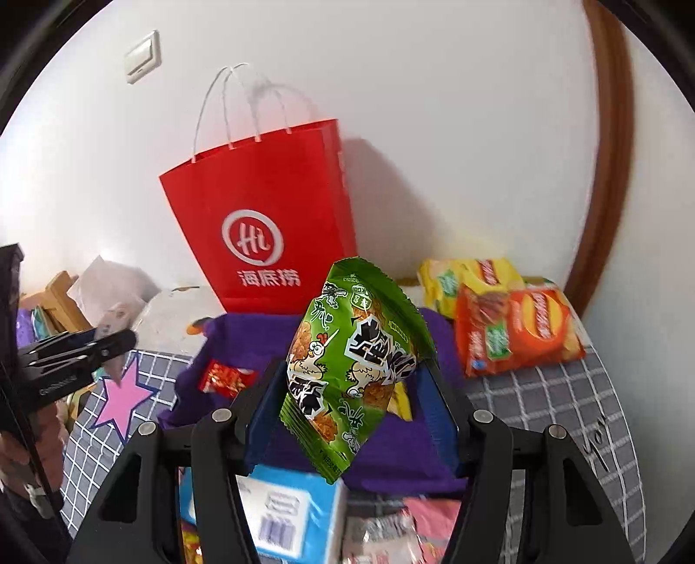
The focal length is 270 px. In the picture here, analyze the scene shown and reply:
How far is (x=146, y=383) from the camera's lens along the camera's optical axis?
33.2 cm

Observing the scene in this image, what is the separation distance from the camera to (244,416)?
0.236 ft

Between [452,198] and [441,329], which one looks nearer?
[441,329]

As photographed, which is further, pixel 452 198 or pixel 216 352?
pixel 452 198

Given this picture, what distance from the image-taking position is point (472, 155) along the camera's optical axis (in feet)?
1.106

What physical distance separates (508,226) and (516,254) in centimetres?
6.9

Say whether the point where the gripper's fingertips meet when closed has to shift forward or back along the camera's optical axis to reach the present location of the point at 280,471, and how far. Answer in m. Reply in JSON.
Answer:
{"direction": "forward", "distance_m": 0.060}

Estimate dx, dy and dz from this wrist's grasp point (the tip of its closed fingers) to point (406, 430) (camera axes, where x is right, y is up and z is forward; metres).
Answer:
(0.057, -0.110, 0.131)

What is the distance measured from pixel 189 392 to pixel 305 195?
28.6cm

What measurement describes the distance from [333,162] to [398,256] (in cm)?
22.5

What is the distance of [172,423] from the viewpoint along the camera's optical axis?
0.244 metres

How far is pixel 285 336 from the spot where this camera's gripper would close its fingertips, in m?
0.259

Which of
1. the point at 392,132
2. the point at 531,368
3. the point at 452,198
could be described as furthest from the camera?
the point at 452,198

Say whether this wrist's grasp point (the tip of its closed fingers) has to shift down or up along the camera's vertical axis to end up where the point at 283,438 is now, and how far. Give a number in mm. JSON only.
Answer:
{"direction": "down", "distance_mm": 128}

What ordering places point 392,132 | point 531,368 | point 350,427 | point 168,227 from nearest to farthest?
1. point 350,427
2. point 531,368
3. point 392,132
4. point 168,227

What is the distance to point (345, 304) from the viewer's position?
95 millimetres

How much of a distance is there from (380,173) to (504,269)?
244 millimetres

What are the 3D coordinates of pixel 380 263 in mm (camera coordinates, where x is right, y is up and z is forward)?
(49, 58, 474)

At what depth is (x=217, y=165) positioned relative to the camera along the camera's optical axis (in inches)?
9.84

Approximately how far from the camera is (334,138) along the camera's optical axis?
0.286 metres

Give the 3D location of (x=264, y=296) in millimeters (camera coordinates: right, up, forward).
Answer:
(-134, -1, 387)

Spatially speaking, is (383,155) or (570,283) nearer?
(383,155)

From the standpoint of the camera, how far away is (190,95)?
27.6cm

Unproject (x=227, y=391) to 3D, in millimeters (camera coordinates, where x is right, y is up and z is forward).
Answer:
(-163, -125, 305)

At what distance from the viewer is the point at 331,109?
1.017 ft

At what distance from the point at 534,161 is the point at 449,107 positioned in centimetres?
16.9

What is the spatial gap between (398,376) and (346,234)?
0.892 ft
